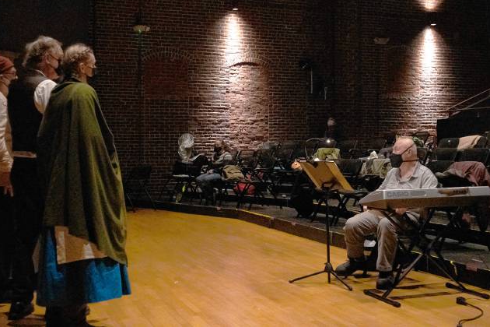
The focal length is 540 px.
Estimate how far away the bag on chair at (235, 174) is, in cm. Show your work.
Opposite edges: (222, 175), (244, 175)
Actual span ≈ 33.9 cm
Span in the image = 244 − 222 = 22 px
Depth = focal length × actual span / span in the image = 540 × 33.9 / 22 = 832.1 cm
